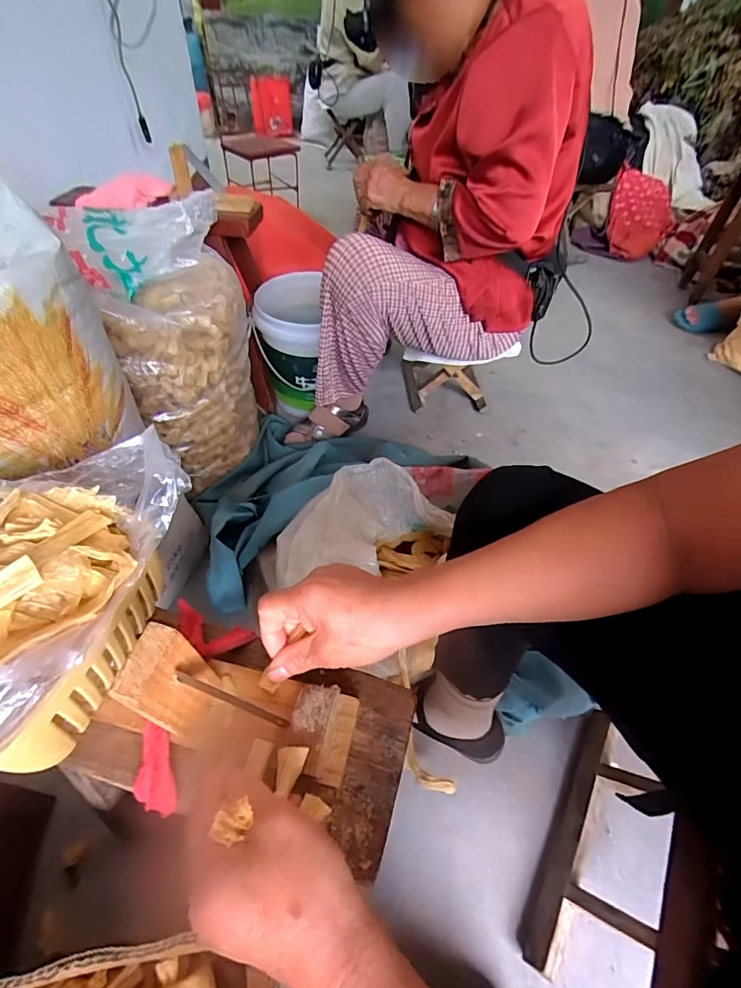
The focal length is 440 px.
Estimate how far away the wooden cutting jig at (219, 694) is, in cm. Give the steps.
Edge pixels: (123, 665), (350, 749)
Real size ≈ 15.8 cm
Size in the image = √((350 - 123)² + (749 - 665)²) = 242 px
Distance = focal length · real size / size in the image = 440 · 15.8 / 242 = 28.7 cm
